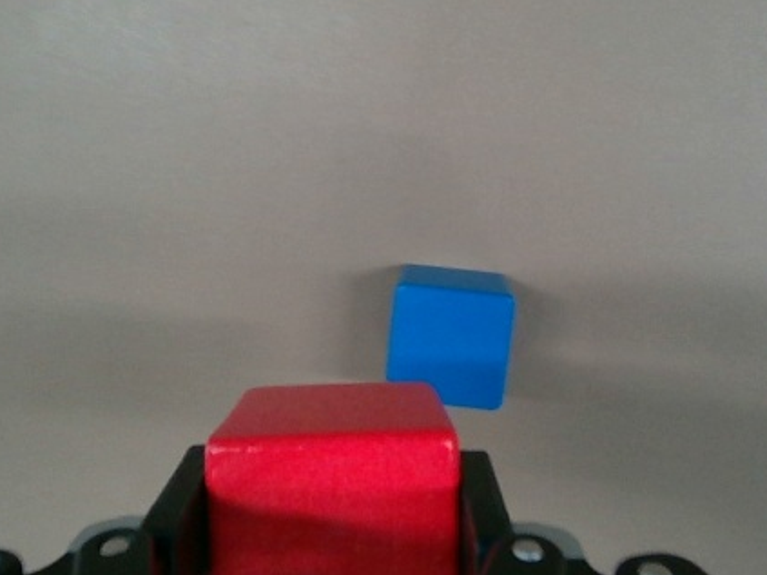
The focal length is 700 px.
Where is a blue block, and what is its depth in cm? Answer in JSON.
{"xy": [452, 325], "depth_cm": 28.2}
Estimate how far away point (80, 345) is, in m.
0.351
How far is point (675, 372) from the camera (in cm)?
32.7
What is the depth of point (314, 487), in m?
0.143
